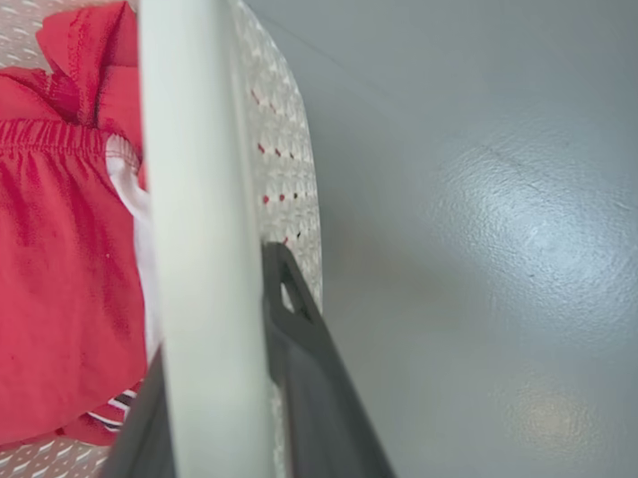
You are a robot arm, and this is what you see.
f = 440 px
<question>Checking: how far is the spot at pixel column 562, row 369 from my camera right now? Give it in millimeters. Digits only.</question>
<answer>193</answer>
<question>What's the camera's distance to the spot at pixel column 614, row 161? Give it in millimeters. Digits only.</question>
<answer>179</answer>
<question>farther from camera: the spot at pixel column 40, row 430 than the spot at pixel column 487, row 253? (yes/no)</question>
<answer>no</answer>
